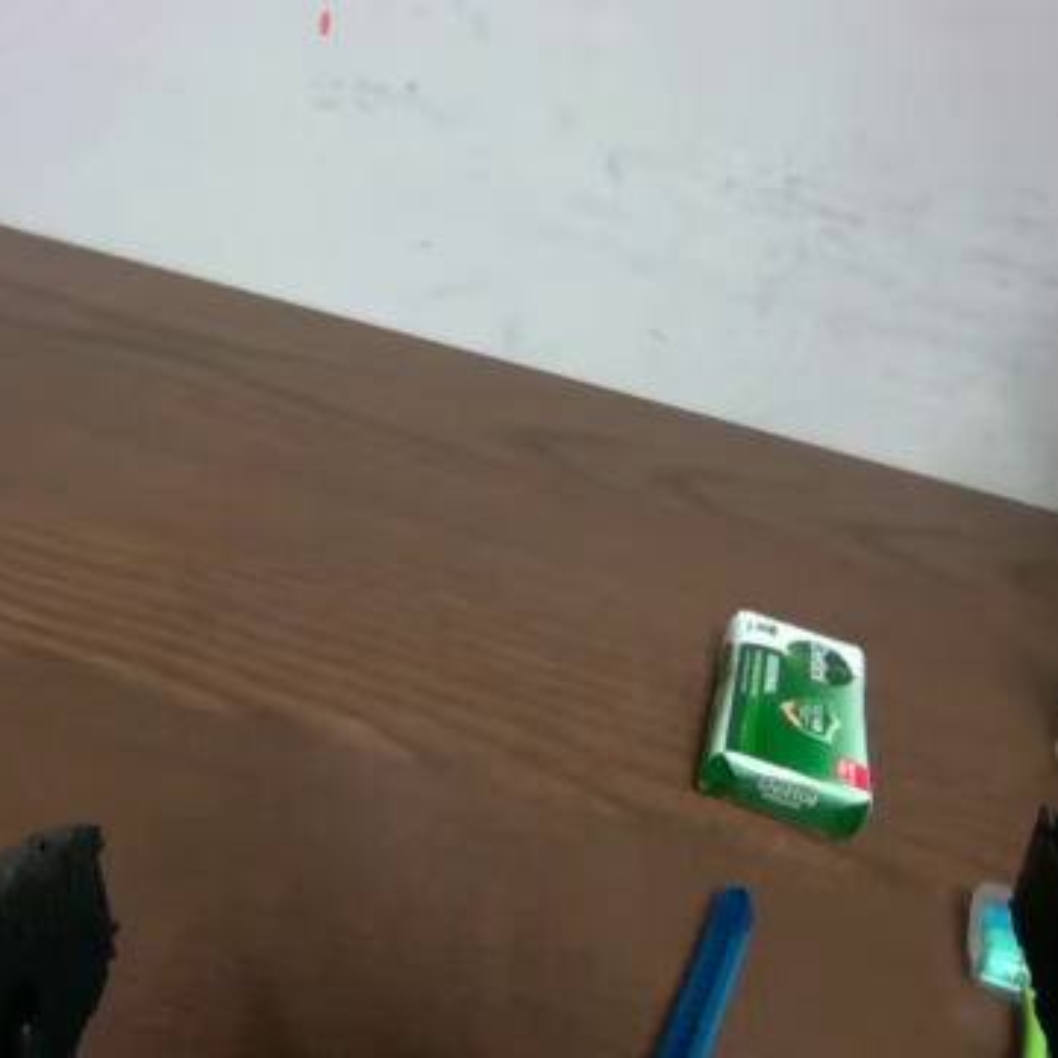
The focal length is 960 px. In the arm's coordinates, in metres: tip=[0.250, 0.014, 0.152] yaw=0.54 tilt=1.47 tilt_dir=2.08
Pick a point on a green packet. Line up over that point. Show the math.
Green packet: pixel (783, 753)
Spot straight below the gripper: below the picture
Error right in the picture: about 0.123 m
Error up in the picture: about 0.177 m
Picture right, in the arm's axes = (cos(yaw), sin(yaw)) = (cos(0.54), sin(0.54)) = (0.858, 0.514)
Picture up, in the arm's axes = (-sin(yaw), cos(yaw)) = (-0.514, 0.858)
Move = error right * picture right + error up * picture up = 0.123 * (0.858, 0.514) + 0.177 * (-0.514, 0.858) = (0.015, 0.215) m
Goal = tip + move = (0.250, 0.014) + (0.015, 0.215) = (0.265, 0.229) m
Length of the move = sqrt(0.015^2 + 0.215^2) = 0.216 m
Lined up already (within 0.02 m)? 0.216 >= 0.02, so no
